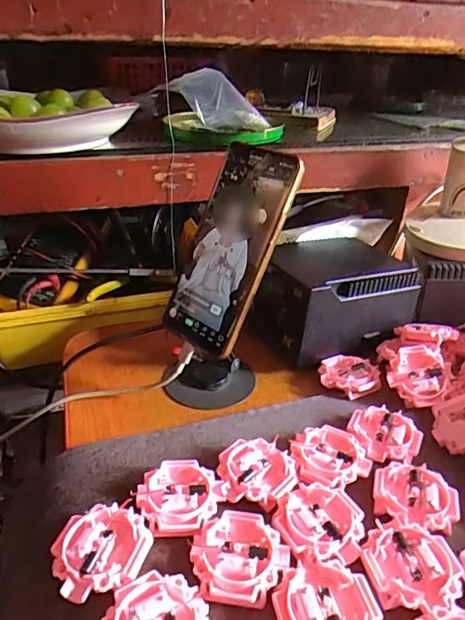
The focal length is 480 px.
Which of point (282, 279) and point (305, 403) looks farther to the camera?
point (282, 279)

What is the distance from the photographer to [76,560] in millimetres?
271

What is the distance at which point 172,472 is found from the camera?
32.8 centimetres

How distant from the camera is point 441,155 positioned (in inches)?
22.80

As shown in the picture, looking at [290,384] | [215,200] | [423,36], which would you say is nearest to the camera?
[215,200]

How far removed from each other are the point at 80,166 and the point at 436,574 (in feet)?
1.394

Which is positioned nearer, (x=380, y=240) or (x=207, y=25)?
(x=207, y=25)

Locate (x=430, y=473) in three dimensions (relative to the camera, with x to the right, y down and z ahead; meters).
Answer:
(0.136, 0.112, 0.333)

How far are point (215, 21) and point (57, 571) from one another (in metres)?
0.483

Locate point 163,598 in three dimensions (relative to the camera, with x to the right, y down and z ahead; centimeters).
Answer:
(-3.6, 15.0, 25.2)

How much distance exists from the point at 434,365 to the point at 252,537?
8.88 inches

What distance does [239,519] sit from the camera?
0.299 metres

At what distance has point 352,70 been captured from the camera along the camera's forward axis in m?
0.832

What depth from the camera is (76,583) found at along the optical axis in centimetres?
26.2

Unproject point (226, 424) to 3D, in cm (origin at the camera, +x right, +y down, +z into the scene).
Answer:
(-0.5, 9.2, 38.9)

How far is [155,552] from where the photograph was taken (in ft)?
0.949

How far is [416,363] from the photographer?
0.420m

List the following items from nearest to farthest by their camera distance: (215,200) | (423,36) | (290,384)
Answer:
(215,200) → (290,384) → (423,36)

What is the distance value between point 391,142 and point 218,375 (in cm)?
34.0

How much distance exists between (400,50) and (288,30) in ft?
0.467

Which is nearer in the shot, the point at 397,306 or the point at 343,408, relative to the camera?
the point at 343,408

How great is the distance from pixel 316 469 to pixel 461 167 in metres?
0.374

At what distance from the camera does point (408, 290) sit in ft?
1.562
